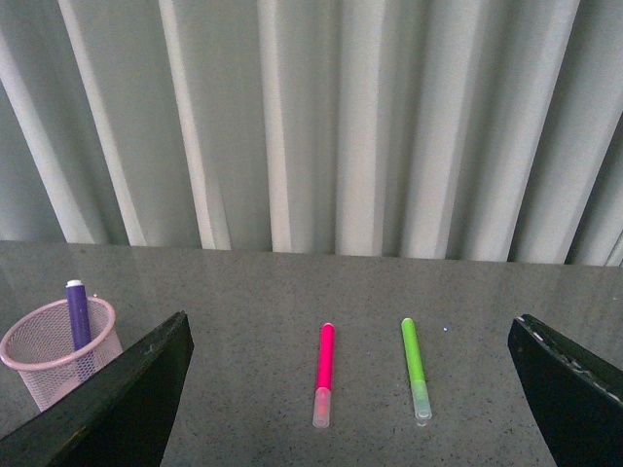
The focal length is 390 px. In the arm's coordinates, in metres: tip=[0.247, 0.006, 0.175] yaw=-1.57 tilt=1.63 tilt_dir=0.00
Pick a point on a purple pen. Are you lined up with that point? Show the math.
Purple pen: at (76, 294)
Going straight down, the gripper lands: below the picture
Error right in the picture ~ -0.226 m
Error up in the picture ~ 0.209 m
Picture right, in the arm's axes = (cos(yaw), sin(yaw)) = (cos(-1.57), sin(-1.57)) = (0.001, -1.000)
Picture up, in the arm's axes = (-sin(yaw), cos(yaw)) = (1.000, 0.001)
Move = error right * picture right + error up * picture up = -0.226 * (0.001, -1.000) + 0.209 * (1.000, 0.001) = (0.209, 0.226) m
Target = tip + move = (0.247, 0.006) + (0.209, 0.226) = (0.456, 0.232) m
Length of the move = sqrt(0.209**2 + 0.226**2) = 0.308 m
Lined up (within 0.02 m)? 0.308 >= 0.02, so no
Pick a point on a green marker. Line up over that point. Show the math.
Green marker: at (412, 349)
Going straight down, the gripper lands: below the picture
Error right in the picture ~ 0.098 m
Error up in the picture ~ 0.256 m
Picture right, in the arm's axes = (cos(yaw), sin(yaw)) = (cos(-1.57), sin(-1.57)) = (0.001, -1.000)
Picture up, in the arm's axes = (-sin(yaw), cos(yaw)) = (1.000, 0.001)
Move = error right * picture right + error up * picture up = 0.098 * (0.001, -1.000) + 0.256 * (1.000, 0.001) = (0.256, -0.098) m
Target = tip + move = (0.247, 0.006) + (0.256, -0.098) = (0.503, -0.092) m
Length of the move = sqrt(0.256**2 + (-0.098)**2) = 0.274 m
Lined up to begin with (within 0.02 m)? 0.274 >= 0.02, so no
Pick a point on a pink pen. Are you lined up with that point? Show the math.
Pink pen: at (327, 331)
Going straight down, the gripper lands: below the picture
Error right in the picture ~ 0.003 m
Error up in the picture ~ 0.288 m
Picture right, in the arm's axes = (cos(yaw), sin(yaw)) = (cos(-1.57), sin(-1.57)) = (0.001, -1.000)
Picture up, in the arm's axes = (-sin(yaw), cos(yaw)) = (1.000, 0.001)
Move = error right * picture right + error up * picture up = 0.003 * (0.001, -1.000) + 0.288 * (1.000, 0.001) = (0.288, -0.003) m
Target = tip + move = (0.247, 0.006) + (0.288, -0.003) = (0.535, 0.003) m
Length of the move = sqrt(0.288**2 + (-0.003)**2) = 0.288 m
Lined up (within 0.02 m)? 0.288 >= 0.02, so no
